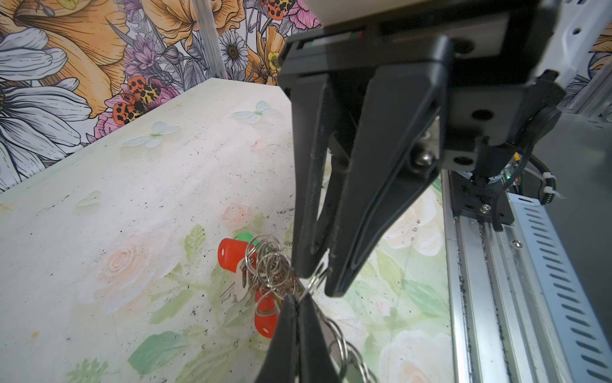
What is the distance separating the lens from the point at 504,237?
279 mm

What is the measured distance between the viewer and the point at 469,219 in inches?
11.96

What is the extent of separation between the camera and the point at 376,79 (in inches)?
2.83

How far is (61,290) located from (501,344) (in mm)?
483

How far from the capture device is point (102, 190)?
1.234ft

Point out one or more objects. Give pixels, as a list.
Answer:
- keys [232, 255]

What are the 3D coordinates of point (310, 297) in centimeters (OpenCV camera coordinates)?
(0.5, 4.4, 8.9)

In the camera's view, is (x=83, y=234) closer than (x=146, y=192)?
Yes

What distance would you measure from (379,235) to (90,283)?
0.345m

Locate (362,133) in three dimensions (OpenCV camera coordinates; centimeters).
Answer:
(2.2, -1.6, 7.4)

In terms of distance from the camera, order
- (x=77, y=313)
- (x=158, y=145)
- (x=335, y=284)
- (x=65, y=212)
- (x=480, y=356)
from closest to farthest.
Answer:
(x=335, y=284) → (x=480, y=356) → (x=77, y=313) → (x=65, y=212) → (x=158, y=145)

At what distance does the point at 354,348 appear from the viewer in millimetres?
198

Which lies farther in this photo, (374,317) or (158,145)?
(158,145)

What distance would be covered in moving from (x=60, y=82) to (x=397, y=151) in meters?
0.674

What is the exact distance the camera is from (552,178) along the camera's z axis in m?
0.330

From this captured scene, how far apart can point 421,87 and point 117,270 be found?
0.360 meters

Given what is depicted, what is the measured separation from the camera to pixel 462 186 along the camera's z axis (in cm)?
33.3

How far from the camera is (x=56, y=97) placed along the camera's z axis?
1.462 feet
